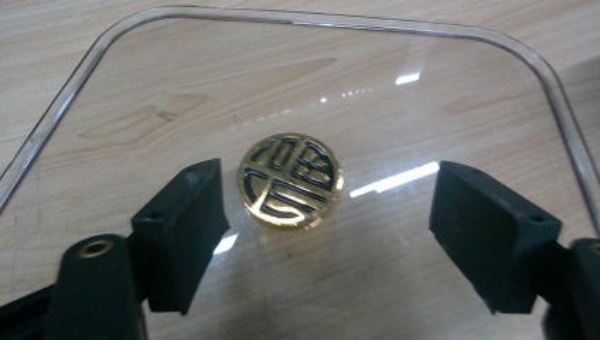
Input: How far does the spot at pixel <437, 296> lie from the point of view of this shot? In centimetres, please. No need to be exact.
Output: about 11 centimeters
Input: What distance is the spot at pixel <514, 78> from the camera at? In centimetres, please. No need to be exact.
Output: about 16 centimeters
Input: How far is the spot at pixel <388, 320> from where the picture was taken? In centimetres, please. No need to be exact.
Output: about 11 centimeters
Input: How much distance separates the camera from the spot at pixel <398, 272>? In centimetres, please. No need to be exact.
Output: about 11 centimeters
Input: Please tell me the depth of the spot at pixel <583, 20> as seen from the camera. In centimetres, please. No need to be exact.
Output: about 18 centimeters
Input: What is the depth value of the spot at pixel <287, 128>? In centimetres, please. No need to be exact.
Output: about 15 centimeters
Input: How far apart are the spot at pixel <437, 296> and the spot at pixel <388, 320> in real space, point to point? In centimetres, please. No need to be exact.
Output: about 2 centimeters
